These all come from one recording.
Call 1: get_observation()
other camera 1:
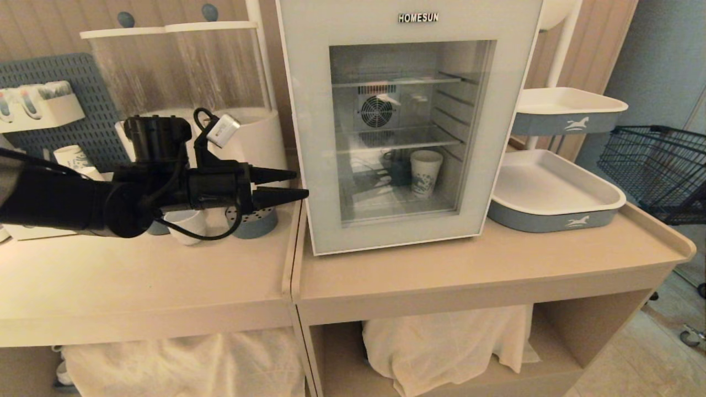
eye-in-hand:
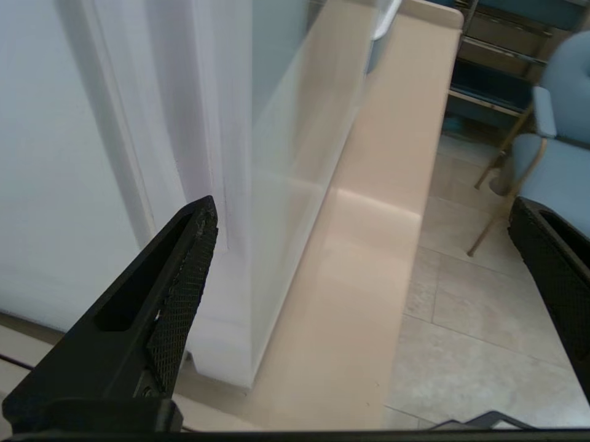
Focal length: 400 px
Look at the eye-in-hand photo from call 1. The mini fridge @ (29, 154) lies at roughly 15.5 centimetres from the camera.
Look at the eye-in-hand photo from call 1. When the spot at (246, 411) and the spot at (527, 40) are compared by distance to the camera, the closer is the spot at (246, 411).
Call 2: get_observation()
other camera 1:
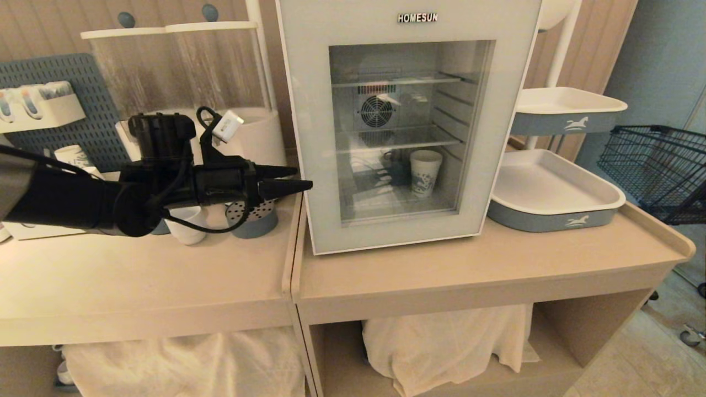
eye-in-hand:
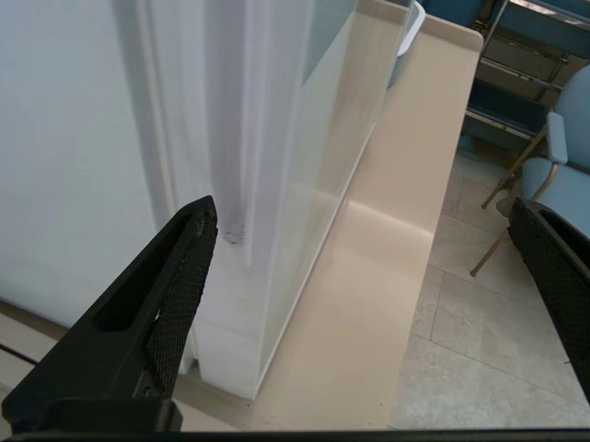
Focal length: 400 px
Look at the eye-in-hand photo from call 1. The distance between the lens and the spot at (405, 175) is 48.3 centimetres.
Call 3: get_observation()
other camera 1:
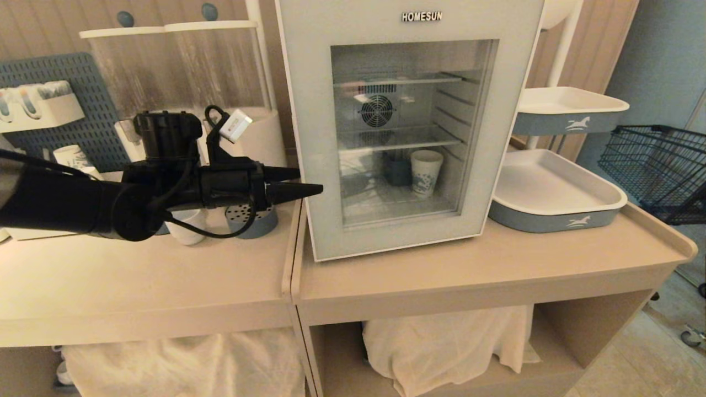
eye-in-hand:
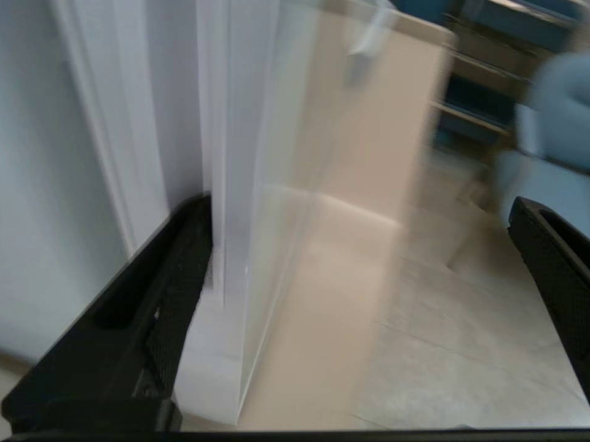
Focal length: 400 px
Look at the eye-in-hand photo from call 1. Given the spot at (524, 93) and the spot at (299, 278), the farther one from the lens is the spot at (524, 93).
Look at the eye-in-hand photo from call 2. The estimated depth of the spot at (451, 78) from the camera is 70.0 centimetres.
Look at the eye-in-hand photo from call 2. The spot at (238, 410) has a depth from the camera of 29.1 centimetres.
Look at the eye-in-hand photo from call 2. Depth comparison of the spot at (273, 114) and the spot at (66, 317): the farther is the spot at (66, 317).
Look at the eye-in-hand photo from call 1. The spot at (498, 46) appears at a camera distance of 190.0 centimetres.
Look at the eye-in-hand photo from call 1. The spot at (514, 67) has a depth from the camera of 195.3 centimetres.
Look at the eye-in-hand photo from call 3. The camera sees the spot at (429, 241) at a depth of 170.3 centimetres.
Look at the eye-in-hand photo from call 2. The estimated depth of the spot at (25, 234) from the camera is 20.8 centimetres.
